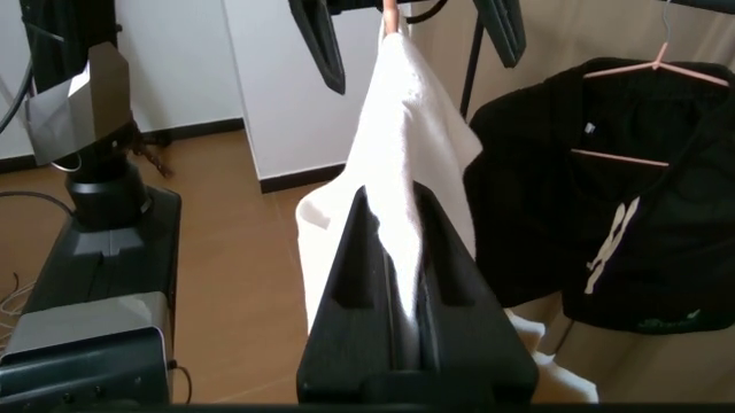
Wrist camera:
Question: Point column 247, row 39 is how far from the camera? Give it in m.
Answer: About 1.613 metres

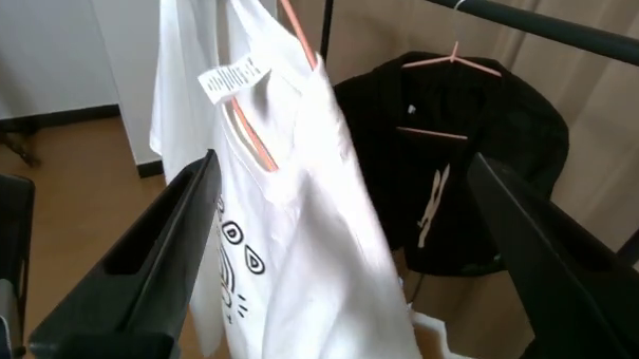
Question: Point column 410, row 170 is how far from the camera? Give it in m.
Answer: About 0.612 metres

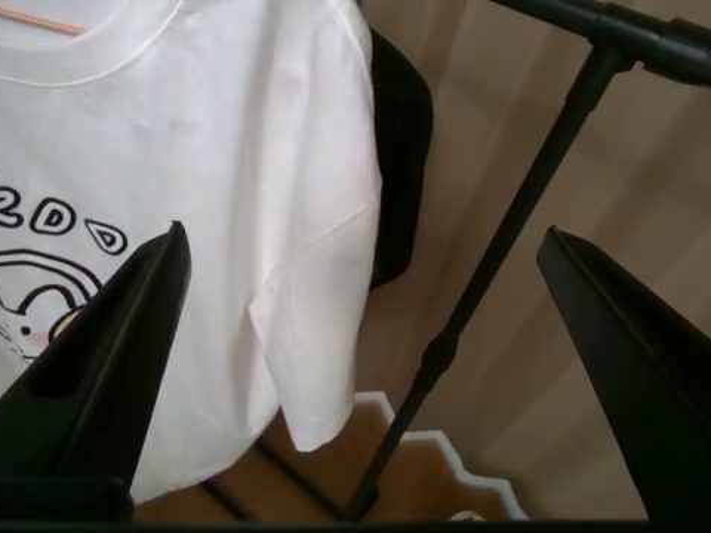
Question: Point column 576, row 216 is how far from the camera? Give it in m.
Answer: About 0.758 metres

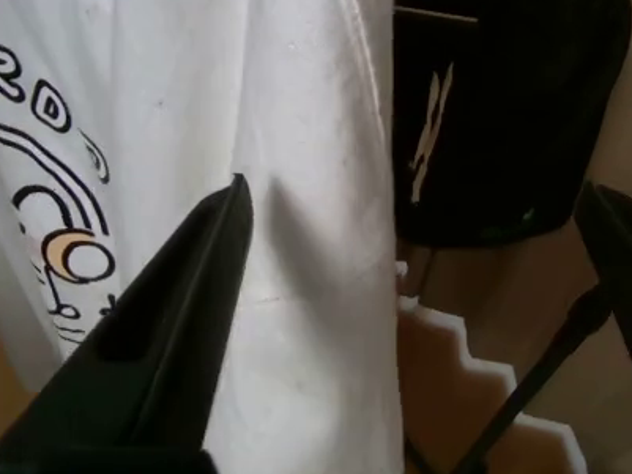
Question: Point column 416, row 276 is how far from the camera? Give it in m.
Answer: About 1.284 metres

